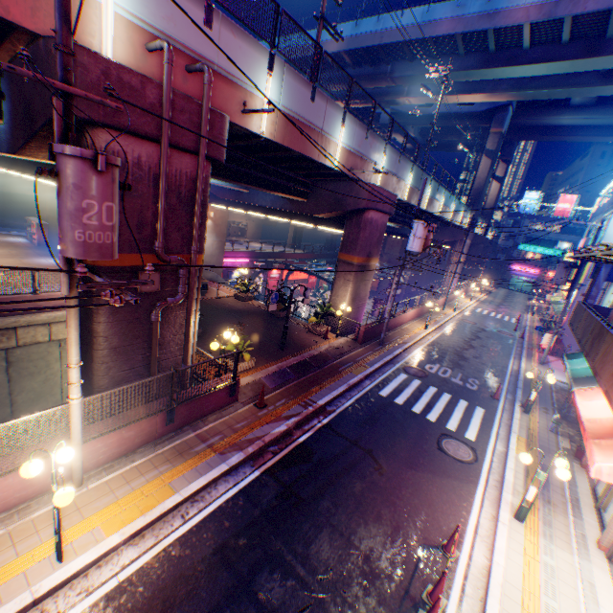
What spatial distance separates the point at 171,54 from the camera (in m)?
7.12

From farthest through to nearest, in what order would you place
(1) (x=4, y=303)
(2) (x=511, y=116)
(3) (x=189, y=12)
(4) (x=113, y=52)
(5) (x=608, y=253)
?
(2) (x=511, y=116) → (3) (x=189, y=12) → (4) (x=113, y=52) → (5) (x=608, y=253) → (1) (x=4, y=303)

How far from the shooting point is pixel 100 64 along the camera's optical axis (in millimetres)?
6344

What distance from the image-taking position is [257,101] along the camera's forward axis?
34.4 ft

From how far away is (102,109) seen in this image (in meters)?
6.60

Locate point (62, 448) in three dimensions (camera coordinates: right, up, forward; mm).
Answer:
(-4362, -2545, 5484)

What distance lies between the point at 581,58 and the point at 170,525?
4030cm

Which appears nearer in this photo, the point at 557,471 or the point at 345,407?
the point at 557,471

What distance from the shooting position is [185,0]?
7.88m

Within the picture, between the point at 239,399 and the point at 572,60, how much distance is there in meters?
37.1

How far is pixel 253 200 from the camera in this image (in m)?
22.3

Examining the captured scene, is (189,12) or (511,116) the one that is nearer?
(189,12)

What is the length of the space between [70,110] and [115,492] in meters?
7.83

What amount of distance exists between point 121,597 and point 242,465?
3634 mm

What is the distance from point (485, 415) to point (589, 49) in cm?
3160

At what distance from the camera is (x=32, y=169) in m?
12.0

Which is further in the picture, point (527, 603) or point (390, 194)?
point (390, 194)

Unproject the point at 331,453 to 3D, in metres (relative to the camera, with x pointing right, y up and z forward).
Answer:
(0.82, -4.74, 9.89)

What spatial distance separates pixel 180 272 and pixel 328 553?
816 cm

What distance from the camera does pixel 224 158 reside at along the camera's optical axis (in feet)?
30.8

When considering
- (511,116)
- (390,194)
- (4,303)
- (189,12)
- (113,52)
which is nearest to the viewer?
(4,303)

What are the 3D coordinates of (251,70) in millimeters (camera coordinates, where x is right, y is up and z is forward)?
(-1786, 7655, 9938)

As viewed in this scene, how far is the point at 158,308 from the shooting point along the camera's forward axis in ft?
29.2
